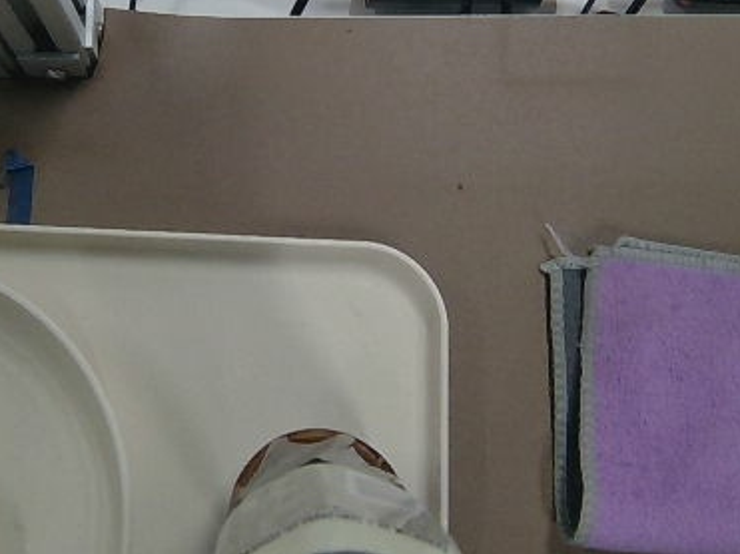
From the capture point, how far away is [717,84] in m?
0.414

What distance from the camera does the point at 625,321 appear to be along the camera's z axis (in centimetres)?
38.2

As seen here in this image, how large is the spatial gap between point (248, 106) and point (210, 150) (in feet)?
0.084

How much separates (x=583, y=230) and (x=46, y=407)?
23.0 centimetres

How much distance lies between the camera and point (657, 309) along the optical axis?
1.260ft

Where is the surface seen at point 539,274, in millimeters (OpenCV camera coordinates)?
(70, -2, 393)

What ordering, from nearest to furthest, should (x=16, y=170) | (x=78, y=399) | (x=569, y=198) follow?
(x=78, y=399) < (x=16, y=170) < (x=569, y=198)

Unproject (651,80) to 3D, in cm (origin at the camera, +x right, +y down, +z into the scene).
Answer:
(12.2, -8.6, 41.1)

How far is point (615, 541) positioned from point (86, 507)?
7.75 inches

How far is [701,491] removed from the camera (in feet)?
1.202

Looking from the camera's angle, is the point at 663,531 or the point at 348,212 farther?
the point at 348,212

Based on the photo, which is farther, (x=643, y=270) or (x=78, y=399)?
(x=643, y=270)

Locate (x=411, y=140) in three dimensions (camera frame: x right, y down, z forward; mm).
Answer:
(18, -59, 396)

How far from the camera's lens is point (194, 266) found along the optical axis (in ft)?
1.230

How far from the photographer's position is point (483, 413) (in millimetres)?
381

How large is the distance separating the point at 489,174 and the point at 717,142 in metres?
0.099

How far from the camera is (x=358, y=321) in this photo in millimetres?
379

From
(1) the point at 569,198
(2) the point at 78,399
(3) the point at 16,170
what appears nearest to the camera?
(2) the point at 78,399

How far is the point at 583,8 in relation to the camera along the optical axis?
516mm

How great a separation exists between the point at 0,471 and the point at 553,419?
218mm

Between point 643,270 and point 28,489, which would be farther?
point 643,270

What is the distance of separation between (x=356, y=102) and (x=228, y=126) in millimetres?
56

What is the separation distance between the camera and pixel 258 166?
387 millimetres
